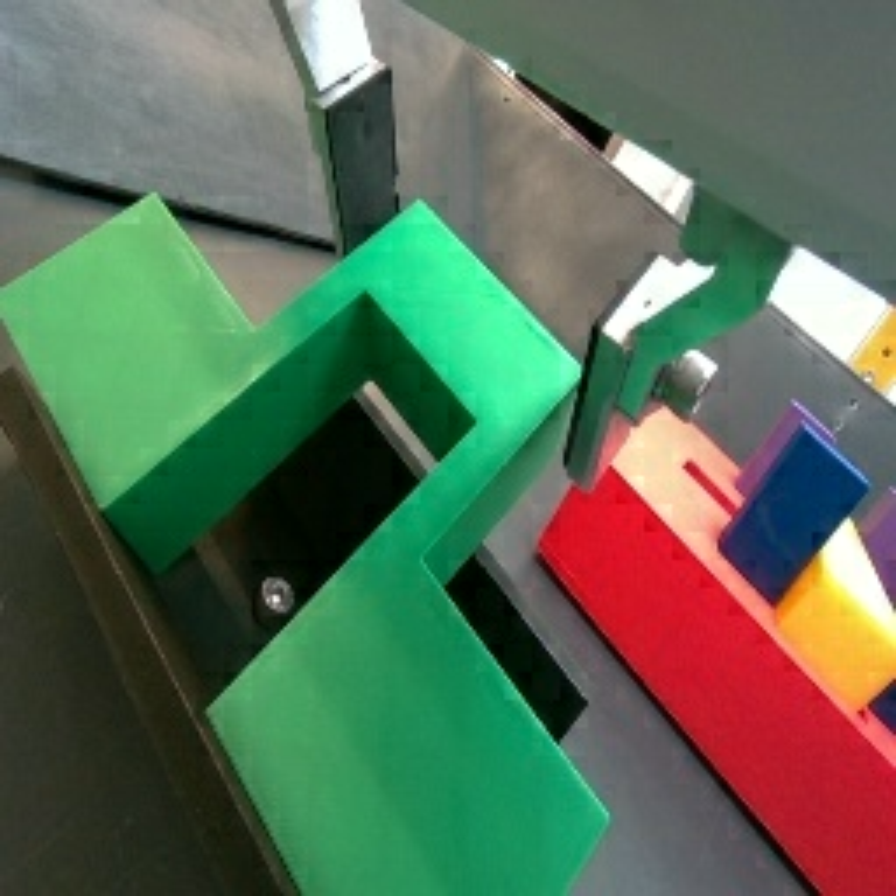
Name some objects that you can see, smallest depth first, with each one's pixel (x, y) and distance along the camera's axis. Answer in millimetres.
1. yellow block: [838, 617], 219 mm
2. blue block: [810, 488], 238 mm
3. red block holder: [638, 554], 246 mm
4. purple block: [880, 523], 334 mm
5. purple block: [792, 418], 353 mm
6. yellow block: [876, 358], 496 mm

